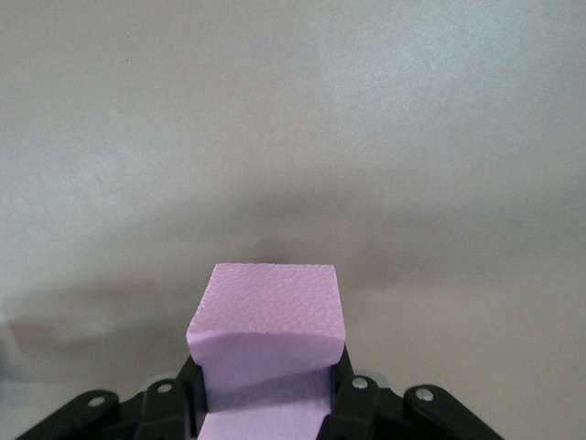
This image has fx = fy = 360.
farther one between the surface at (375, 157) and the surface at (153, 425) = surface at (375, 157)
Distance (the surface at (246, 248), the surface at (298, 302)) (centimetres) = 15.8
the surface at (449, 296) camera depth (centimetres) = 27.3
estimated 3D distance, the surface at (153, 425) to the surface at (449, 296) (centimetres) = 24.0
